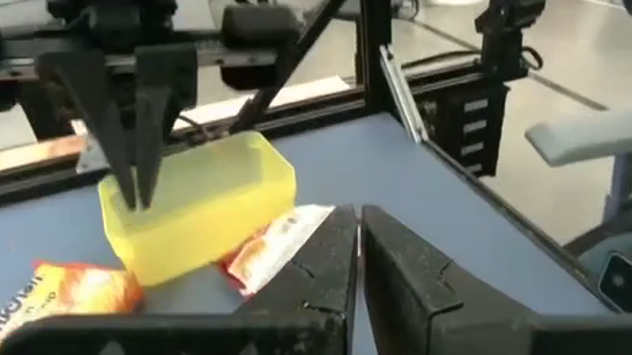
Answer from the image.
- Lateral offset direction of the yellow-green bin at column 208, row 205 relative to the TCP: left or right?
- left
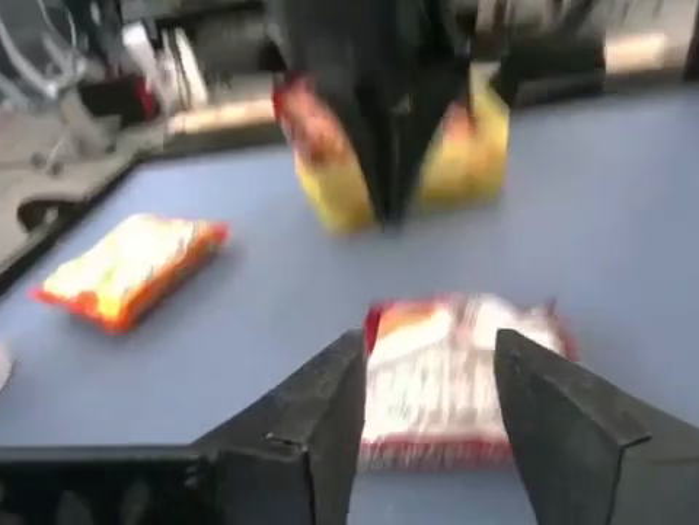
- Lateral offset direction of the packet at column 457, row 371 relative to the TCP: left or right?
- right
